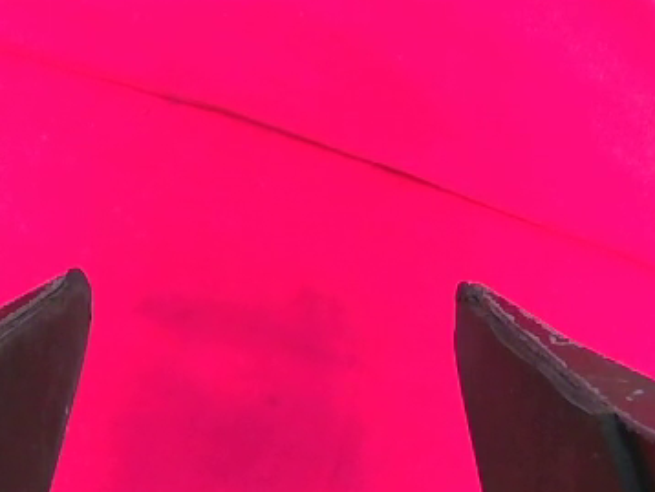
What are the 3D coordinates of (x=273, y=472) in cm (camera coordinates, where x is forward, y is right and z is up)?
(27.7, -2.1, -8.7)

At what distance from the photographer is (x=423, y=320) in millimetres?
287

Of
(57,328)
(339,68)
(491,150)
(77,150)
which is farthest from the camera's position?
(491,150)

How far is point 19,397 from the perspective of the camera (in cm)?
11.3

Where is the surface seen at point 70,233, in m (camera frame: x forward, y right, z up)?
(0.247, -0.090, 0.005)

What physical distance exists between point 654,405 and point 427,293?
0.20 m

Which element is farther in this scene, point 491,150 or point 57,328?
point 491,150

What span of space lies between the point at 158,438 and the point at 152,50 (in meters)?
0.14

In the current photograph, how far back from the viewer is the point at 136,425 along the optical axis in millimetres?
261

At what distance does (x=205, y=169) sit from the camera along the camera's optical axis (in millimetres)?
257

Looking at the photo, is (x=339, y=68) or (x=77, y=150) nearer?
(x=77, y=150)

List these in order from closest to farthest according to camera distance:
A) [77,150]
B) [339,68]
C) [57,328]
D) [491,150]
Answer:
[57,328] < [77,150] < [339,68] < [491,150]

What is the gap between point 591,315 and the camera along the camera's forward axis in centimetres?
30.7

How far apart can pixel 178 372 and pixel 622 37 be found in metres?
0.22

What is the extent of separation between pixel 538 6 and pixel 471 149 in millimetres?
64

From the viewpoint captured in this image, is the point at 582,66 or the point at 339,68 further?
the point at 582,66

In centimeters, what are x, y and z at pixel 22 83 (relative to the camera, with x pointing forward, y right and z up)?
(23.7, -10.4, 5.6)

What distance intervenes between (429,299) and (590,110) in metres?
0.10

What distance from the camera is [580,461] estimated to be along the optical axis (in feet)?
0.28

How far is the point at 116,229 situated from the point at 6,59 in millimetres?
69

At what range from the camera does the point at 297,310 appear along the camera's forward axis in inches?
10.73

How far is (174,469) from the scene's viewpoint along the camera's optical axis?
26.7 cm

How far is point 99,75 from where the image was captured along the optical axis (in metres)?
0.24
